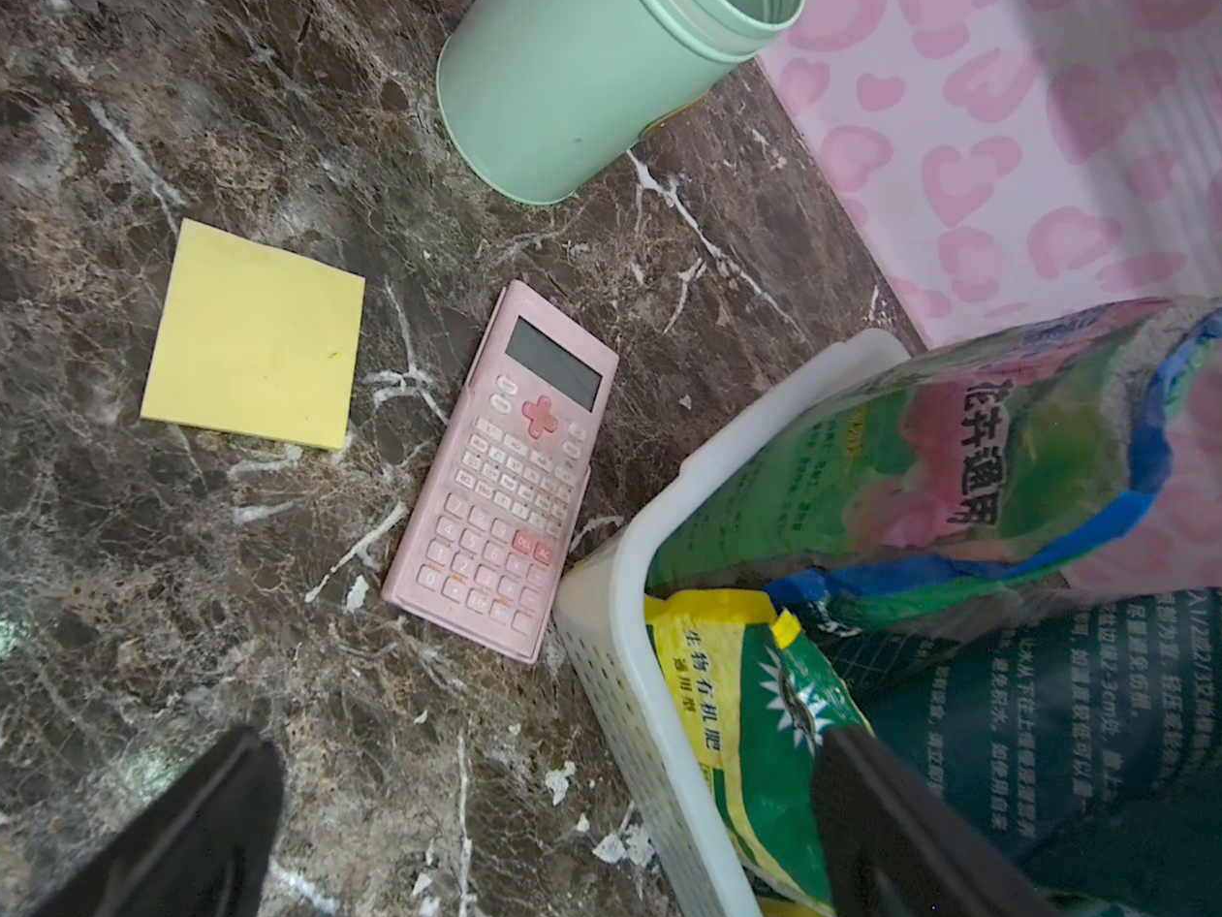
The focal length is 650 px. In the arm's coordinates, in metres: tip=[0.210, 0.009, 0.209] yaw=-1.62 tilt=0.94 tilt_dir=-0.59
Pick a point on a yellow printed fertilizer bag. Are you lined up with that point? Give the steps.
Yellow printed fertilizer bag: at (758, 692)
Going straight down, the gripper lands at: (247, 661)
Offset right in the image ≈ 0.144 m
Offset up in the image ≈ -0.009 m
Image right, in the arm's axes = (cos(yaw), sin(yaw)) = (cos(-1.62), sin(-1.62)) = (-0.049, -0.999)
Image up, in the arm's axes = (-sin(yaw), cos(yaw)) = (0.999, -0.049)
Move = offset right · image right + offset up · image up = 0.144 · (-0.049, -0.999) + (-0.009) · (0.999, -0.049) = (-0.016, -0.143) m
Goal = tip + move = (0.210, 0.009) + (-0.016, -0.143) = (0.194, -0.134) m
Length of the move = √((-0.016)² + (-0.143)²) = 0.144 m
Lined up (within 0.02 m)? 0.144 ≥ 0.02, so no
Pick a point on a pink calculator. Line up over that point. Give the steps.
Pink calculator: at (474, 575)
Going straight down, the gripper lands at: (247, 661)
Offset right in the image ≈ 0.088 m
Offset up in the image ≈ 0.031 m
Image right, in the arm's axes = (cos(yaw), sin(yaw)) = (cos(-1.62), sin(-1.62)) = (-0.049, -0.999)
Image up, in the arm's axes = (-sin(yaw), cos(yaw)) = (0.999, -0.049)
Move = offset right · image right + offset up · image up = 0.088 · (-0.049, -0.999) + 0.031 · (0.999, -0.049) = (0.027, -0.089) m
Goal = tip + move = (0.210, 0.009) + (0.027, -0.089) = (0.237, -0.080) m
Length of the move = √(0.027² + (-0.089)²) = 0.093 m
Lined up before the move (within 0.02 m)? 0.093 ≥ 0.02, so no
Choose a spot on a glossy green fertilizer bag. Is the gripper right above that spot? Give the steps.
Glossy green fertilizer bag: at (985, 461)
Going straight down, the gripper lands at: (247, 661)
Offset right in the image ≈ 0.165 m
Offset up in the image ≈ 0.059 m
Image right, in the arm's axes = (cos(yaw), sin(yaw)) = (cos(-1.62), sin(-1.62)) = (-0.049, -0.999)
Image up, in the arm's axes = (-sin(yaw), cos(yaw)) = (0.999, -0.049)
Move = offset right · image right + offset up · image up = 0.165 · (-0.049, -0.999) + 0.059 · (0.999, -0.049) = (0.051, -0.168) m
Goal = tip + move = (0.210, 0.009) + (0.051, -0.168) = (0.261, -0.159) m
Length of the move = √(0.051² + (-0.168)²) = 0.176 m
Lined up (within 0.02 m)? 0.176 ≥ 0.02, so no
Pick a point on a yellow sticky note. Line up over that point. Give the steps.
Yellow sticky note: at (261, 316)
Going straight down, the gripper lands at: (247, 661)
Offset right in the image ≈ -0.012 m, ignoring height (the point only appears right of the landing spot because of the viewpoint)
Offset up in the image ≈ 0.127 m
Image right, in the arm's axes = (cos(yaw), sin(yaw)) = (cos(-1.62), sin(-1.62)) = (-0.049, -0.999)
Image up, in the arm's axes = (-sin(yaw), cos(yaw)) = (0.999, -0.049)
Move = offset right · image right + offset up · image up = -0.012 · (-0.049, -0.999) + 0.127 · (0.999, -0.049) = (0.127, 0.006) m
Goal = tip + move = (0.210, 0.009) + (0.127, 0.006) = (0.337, 0.015) m
Length of the move = √(0.127² + 0.006²) = 0.127 m
Lined up before the move (within 0.02 m)? 0.127 ≥ 0.02, so no
